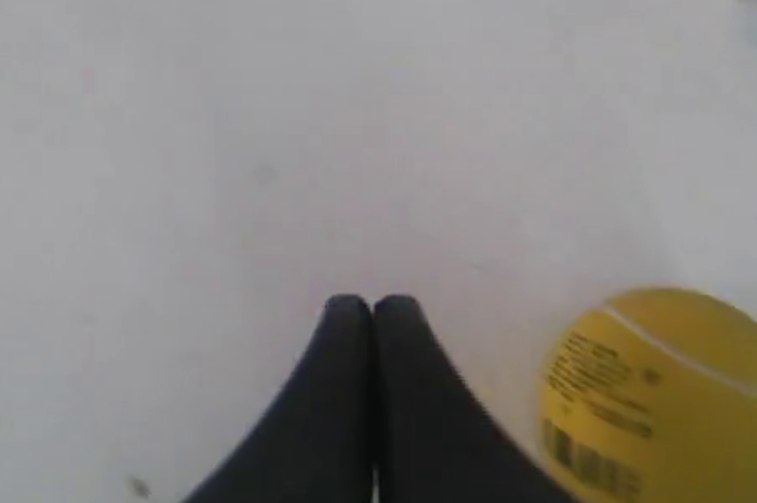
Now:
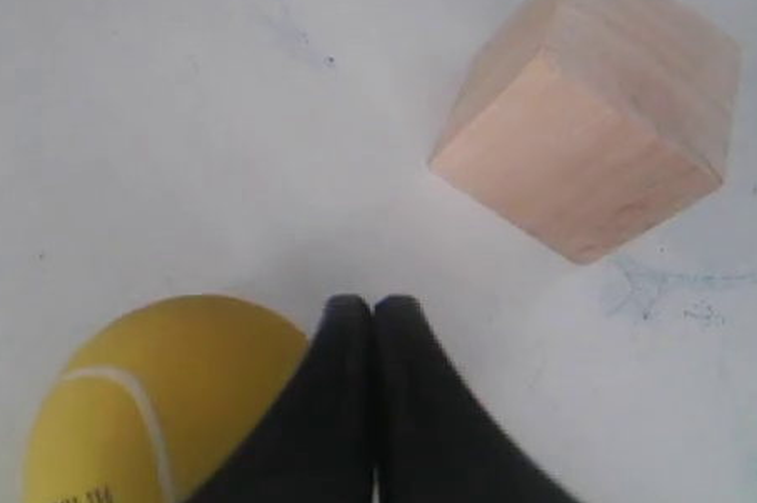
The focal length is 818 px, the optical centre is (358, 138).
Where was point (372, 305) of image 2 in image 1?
on the gripper
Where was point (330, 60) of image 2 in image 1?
out of view
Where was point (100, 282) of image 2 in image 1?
out of view
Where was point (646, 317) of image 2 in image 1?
out of view
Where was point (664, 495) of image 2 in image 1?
[718, 156]
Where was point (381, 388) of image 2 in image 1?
on the gripper
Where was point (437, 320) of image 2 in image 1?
out of view
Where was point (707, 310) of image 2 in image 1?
out of view
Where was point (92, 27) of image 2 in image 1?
out of view
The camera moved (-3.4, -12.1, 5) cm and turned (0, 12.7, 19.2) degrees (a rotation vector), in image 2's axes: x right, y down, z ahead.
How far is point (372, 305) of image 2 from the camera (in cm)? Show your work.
Same point in image 1: it moves with the camera, so can't triangulate
Depth: about 22.3 cm
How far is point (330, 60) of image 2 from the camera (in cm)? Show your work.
Same point in image 1: out of view, so can't triangulate
Depth: about 26.2 cm
